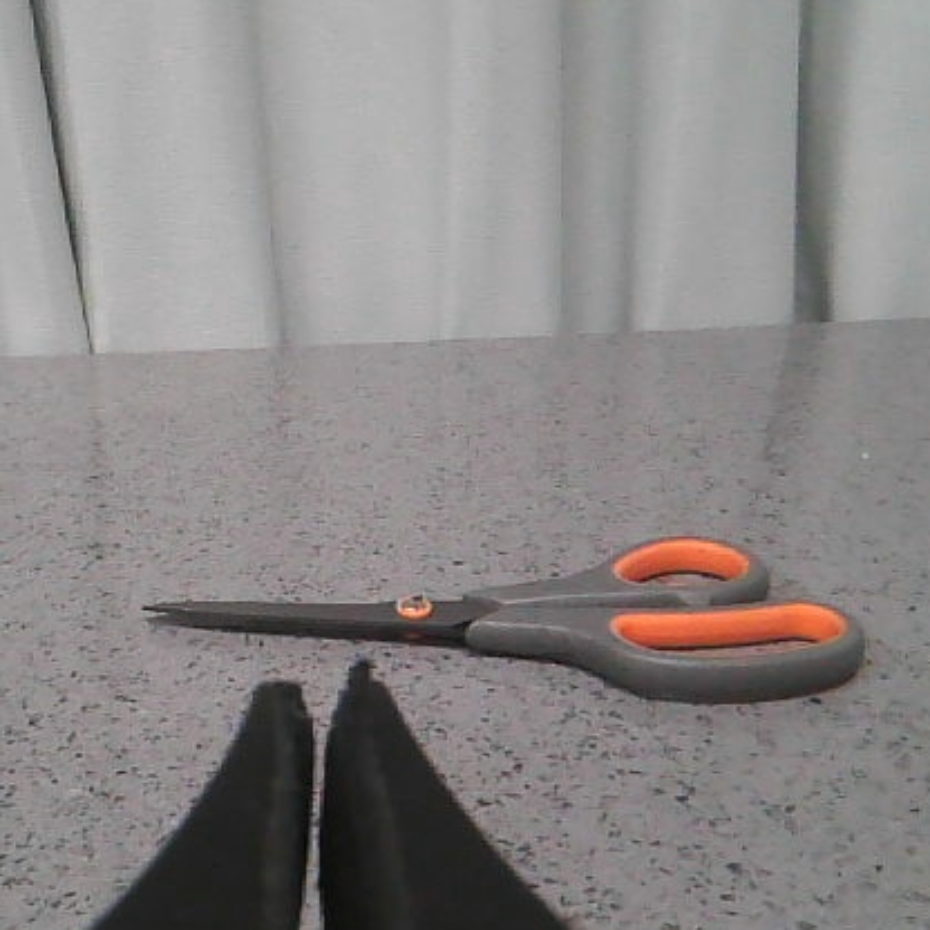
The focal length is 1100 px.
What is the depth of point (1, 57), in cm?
53.5
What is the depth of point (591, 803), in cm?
25.3
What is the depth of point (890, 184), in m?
0.604
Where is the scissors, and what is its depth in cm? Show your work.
Position in the image: (544, 620)
Endpoints: (157, 620), (850, 620)
Apparent size = 850 - 157 = 693 px
Actual size ≈ 19.8 cm
Distance from the camera = focal length · actual size / apparent size = 1100 · 19.8 / 693 = 31.4 cm
